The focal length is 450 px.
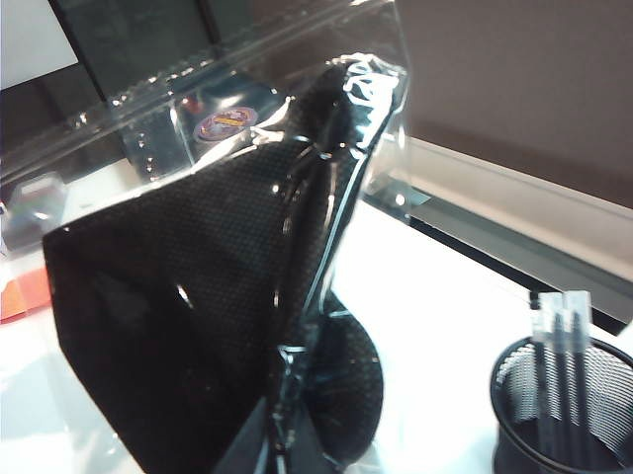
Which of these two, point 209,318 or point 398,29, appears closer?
point 209,318

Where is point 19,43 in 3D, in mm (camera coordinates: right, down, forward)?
(-1373, -870, 2033)

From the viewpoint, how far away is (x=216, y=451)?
90 mm

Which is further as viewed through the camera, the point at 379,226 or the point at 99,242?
the point at 379,226

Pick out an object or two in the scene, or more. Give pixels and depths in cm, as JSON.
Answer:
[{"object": "mask", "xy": [198, 296], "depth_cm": 9.4}]

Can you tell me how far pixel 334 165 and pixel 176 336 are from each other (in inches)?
1.91

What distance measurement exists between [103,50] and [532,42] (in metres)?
2.739

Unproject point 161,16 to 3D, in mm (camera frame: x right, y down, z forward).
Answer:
(-961, -1315, 2708)

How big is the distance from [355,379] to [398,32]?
0.581 metres

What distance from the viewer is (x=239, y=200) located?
9.7 cm

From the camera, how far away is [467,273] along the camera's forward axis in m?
0.476

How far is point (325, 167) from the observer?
3.75 inches

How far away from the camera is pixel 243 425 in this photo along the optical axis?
8.6 cm

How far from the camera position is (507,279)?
456mm

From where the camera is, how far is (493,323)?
0.419 m

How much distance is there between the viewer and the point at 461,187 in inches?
22.69

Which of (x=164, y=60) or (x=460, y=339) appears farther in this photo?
(x=164, y=60)

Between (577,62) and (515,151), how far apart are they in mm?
129
